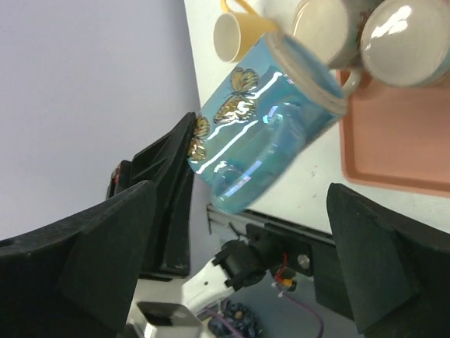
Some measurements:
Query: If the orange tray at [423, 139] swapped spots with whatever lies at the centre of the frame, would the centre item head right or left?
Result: Right
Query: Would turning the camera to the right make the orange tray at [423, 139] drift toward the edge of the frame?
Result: No
